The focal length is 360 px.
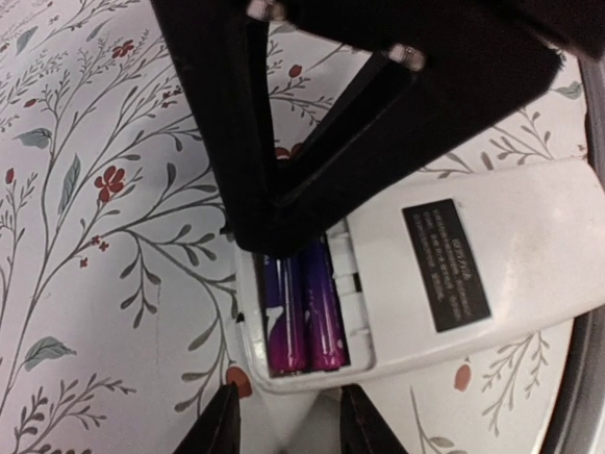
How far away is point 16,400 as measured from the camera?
9.5 centimetres

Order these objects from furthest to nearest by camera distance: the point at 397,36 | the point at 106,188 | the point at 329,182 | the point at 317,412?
the point at 106,188
the point at 317,412
the point at 329,182
the point at 397,36

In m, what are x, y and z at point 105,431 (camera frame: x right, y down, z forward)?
(-0.065, 0.069, 0.093)

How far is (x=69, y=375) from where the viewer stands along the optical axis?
100 millimetres

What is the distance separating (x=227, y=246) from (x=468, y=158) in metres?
0.10

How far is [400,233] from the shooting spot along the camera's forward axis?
9.7 centimetres

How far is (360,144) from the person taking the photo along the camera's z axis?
0.215ft

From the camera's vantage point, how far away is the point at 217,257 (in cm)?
11.6

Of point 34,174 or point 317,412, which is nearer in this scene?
point 317,412

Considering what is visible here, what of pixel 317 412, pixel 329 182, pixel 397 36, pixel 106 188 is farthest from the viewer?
pixel 106 188

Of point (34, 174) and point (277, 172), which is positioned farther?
point (34, 174)

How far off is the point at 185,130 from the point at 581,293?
0.16 m

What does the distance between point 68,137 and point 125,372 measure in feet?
0.36

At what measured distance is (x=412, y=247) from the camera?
9.6cm

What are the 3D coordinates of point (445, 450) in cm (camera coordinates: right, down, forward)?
(4.5, 6.9, 9.0)

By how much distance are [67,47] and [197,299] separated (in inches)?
7.28

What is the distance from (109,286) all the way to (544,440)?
0.16 meters

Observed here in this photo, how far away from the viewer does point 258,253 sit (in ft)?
0.30

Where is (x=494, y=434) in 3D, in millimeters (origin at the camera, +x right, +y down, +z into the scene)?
(62, 67, 90)

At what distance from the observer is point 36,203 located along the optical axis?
126 mm

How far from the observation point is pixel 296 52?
0.496 ft

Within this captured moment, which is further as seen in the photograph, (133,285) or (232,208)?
(133,285)

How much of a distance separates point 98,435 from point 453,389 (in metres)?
0.12
